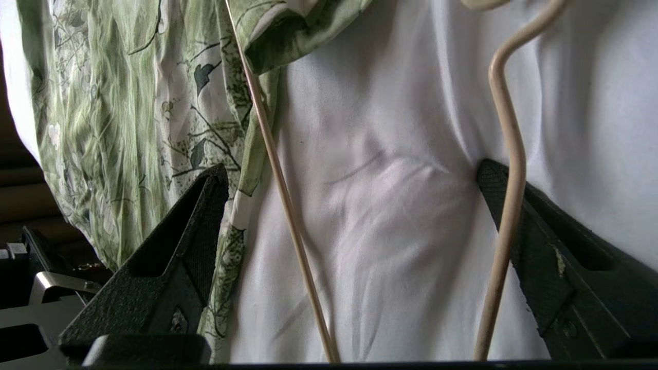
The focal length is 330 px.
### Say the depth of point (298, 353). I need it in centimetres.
Estimated at 16.8 centimetres.

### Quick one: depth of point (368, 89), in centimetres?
Its depth is about 12.3 centimetres.

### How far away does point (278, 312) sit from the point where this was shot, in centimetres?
Point (278, 312) sits about 17.4 centimetres away.

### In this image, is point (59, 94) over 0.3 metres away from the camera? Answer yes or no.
yes

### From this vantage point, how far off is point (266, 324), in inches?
Its depth is about 7.2 inches.

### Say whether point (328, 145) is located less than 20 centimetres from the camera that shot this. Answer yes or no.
yes

